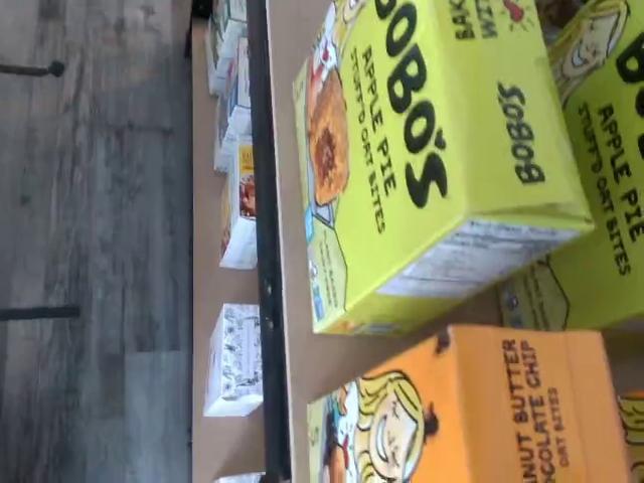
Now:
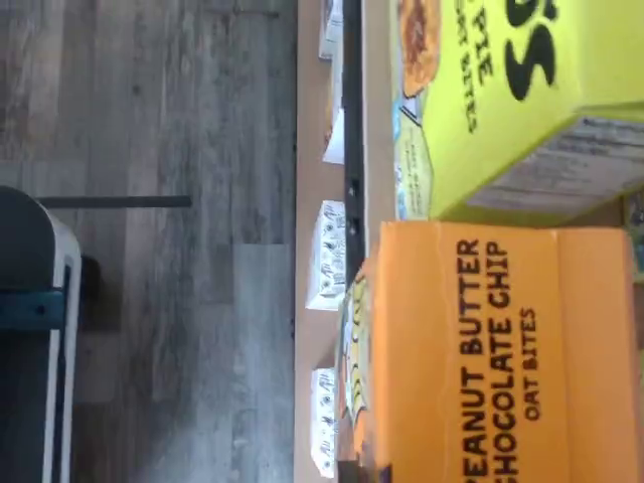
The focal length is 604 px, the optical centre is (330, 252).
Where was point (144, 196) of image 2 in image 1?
[28, 307]
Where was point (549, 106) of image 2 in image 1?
[443, 212]
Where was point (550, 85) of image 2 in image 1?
[444, 197]
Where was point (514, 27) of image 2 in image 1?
[412, 154]
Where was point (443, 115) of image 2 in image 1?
[354, 220]
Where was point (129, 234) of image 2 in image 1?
[10, 348]
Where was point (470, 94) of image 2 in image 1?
[378, 202]
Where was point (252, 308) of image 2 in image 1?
[145, 420]
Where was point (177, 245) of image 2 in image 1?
[64, 356]
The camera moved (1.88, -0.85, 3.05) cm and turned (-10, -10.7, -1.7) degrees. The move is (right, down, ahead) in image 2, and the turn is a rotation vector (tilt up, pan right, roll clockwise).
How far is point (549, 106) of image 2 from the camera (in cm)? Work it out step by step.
Match in image 1: (443, 212)
Lens distortion: small
Without the rotation = (443, 212) rotated by (10, 10.7, 1.7) degrees = (574, 104)
Disparity in x = 574 - 549 = 25 px
Pixels from centre = 574 - 330 = 244 px
Depth = (focal length · move right - pixels from centre · move ahead) / disparity = (604 · 1.88 - 244 · 3.05) / 25 = (1135.52 - 744.2) / 25 = 391.32 / 25 = 15.7 cm
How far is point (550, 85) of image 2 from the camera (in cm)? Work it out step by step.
Match in image 1: (444, 197)
Lens distortion: small
Without the rotation = (444, 197) rotated by (10, 10.7, 1.7) degrees = (576, 87)
Disparity in x = 576 - 550 = 26 px
Pixels from centre = 576 - 330 = 246 px
Depth = (focal length · move right - pixels from centre · move ahead) / disparity = (604 · 1.88 - 246 · 3.05) / 26 = (1135.52 - 750.3) / 26 = 385.22 / 26 = 14.8 cm
